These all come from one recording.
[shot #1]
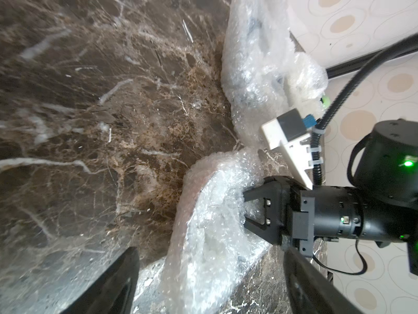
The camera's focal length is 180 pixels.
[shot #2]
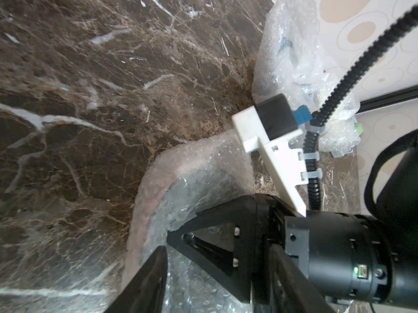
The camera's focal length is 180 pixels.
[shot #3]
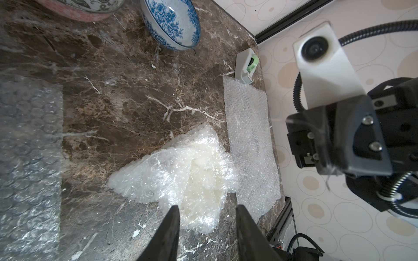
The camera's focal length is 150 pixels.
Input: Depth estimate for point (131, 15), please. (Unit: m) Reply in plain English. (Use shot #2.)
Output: The camera sees point (131, 15) at a depth of 0.187 m.
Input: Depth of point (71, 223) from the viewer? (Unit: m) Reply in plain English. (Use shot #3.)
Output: Point (71, 223) has a depth from the camera of 0.162 m.
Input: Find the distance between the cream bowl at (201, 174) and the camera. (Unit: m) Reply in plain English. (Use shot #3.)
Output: The depth at the cream bowl at (201, 174) is 0.229 m.
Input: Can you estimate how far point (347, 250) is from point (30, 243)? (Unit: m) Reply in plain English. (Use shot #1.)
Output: The actual distance between point (30, 243) and point (347, 250) is close to 0.851 m.
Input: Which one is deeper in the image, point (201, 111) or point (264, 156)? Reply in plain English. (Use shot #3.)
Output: Measured from the camera, the farther of point (264, 156) and point (201, 111) is point (264, 156).
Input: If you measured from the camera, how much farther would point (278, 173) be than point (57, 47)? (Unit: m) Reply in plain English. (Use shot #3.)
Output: The depth offset of point (278, 173) relative to point (57, 47) is 0.422 m.
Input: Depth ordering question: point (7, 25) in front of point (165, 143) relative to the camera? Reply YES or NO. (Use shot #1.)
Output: YES
